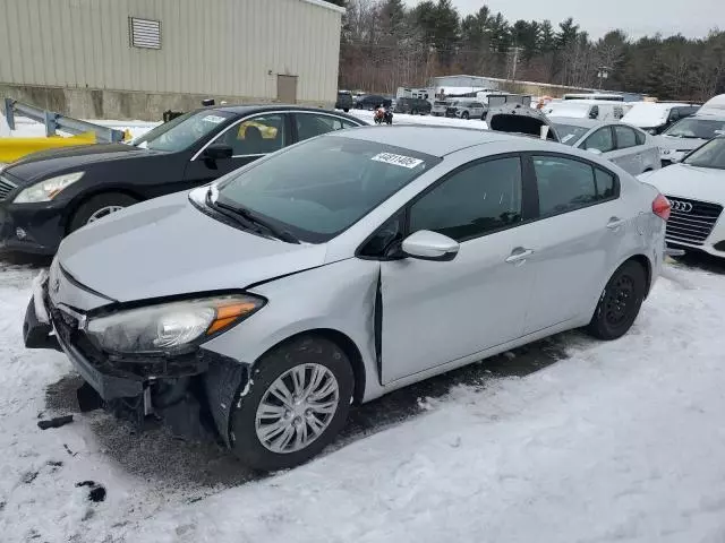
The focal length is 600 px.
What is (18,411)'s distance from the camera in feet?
10.5

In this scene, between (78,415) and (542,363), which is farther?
(542,363)

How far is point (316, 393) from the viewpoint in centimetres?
289

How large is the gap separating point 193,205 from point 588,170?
2.74m

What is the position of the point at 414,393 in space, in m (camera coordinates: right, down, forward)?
(0.32, 0.75, 3.71)

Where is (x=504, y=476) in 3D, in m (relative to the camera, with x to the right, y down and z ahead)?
(0.69, 1.00, 2.95)

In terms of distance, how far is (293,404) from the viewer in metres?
2.83

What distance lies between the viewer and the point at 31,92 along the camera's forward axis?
67.8 feet

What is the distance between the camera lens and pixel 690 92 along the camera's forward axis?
257ft

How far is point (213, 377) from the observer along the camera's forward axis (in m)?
2.69

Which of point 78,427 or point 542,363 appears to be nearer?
point 78,427

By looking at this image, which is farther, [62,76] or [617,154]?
[62,76]

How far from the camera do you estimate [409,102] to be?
43125 mm

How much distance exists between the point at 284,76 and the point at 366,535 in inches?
1006

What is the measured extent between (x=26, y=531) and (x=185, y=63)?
932 inches

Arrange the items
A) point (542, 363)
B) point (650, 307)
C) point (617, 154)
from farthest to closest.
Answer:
point (617, 154) → point (650, 307) → point (542, 363)

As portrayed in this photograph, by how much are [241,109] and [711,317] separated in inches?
194

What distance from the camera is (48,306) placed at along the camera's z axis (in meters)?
3.04

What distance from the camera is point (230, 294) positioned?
2646mm

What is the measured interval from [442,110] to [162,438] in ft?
138

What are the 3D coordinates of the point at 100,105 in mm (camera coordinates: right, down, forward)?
(-9636, -6098, 22203)

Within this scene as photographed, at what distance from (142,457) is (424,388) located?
1.69m

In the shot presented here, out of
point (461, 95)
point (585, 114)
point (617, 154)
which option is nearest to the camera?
point (617, 154)
